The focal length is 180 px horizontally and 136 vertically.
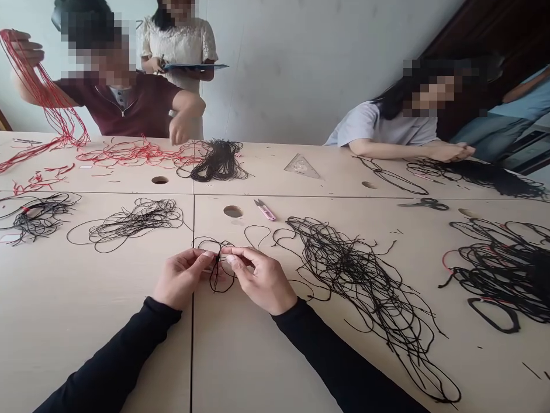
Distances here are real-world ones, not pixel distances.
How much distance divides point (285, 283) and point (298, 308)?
0.040 m

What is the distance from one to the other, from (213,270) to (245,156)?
2.007 feet

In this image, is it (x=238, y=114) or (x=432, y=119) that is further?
(x=238, y=114)

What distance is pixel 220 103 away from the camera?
59.03 inches

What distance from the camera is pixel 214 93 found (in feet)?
4.700

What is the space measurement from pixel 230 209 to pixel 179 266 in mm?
246

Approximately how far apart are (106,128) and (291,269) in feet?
3.423

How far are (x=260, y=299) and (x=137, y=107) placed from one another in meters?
0.993

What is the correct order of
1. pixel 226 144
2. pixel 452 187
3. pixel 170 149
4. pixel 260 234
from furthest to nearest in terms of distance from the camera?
pixel 452 187 → pixel 226 144 → pixel 170 149 → pixel 260 234

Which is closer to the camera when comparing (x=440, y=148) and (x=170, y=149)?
(x=170, y=149)

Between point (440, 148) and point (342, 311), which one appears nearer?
point (342, 311)

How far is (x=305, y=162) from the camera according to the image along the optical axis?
2.695 feet

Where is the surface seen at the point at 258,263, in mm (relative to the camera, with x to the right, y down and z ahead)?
(-26, 109, 274)

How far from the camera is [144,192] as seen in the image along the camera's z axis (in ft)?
1.380

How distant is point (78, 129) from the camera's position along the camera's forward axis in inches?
18.97

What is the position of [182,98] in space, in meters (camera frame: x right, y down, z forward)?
(-0.370, -0.592, 0.680)

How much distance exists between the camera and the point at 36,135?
467 millimetres

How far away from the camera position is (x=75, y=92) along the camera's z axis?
54.8cm

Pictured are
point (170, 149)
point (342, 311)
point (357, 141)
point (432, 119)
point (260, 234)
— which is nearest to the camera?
point (342, 311)

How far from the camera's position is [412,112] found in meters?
1.010

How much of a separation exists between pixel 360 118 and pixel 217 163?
769 millimetres

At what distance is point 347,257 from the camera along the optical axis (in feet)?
1.482

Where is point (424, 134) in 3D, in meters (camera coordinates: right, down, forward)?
(0.708, -0.489, 1.255)
